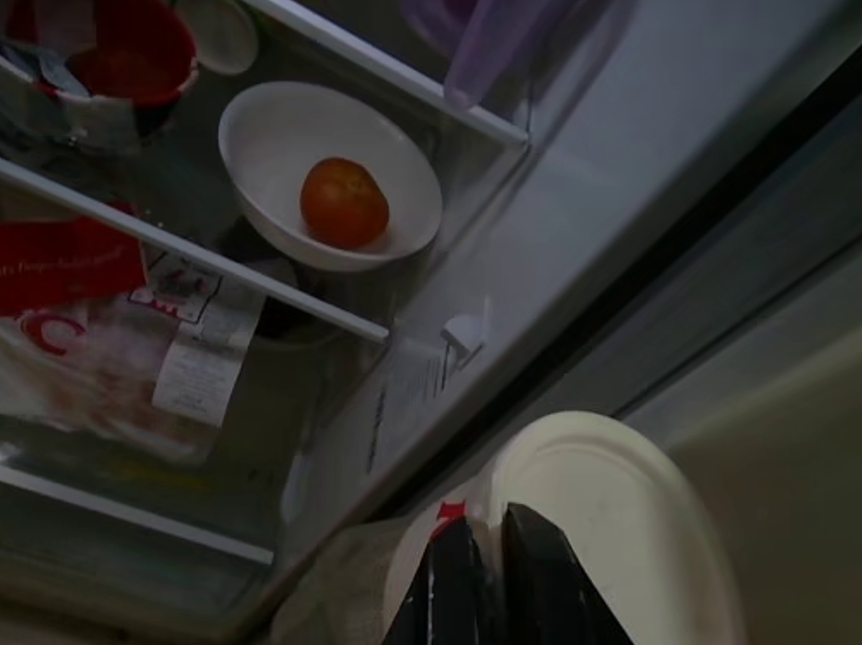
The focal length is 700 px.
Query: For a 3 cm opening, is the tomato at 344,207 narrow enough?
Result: No.
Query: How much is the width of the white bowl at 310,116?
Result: Around 16.2 cm across.
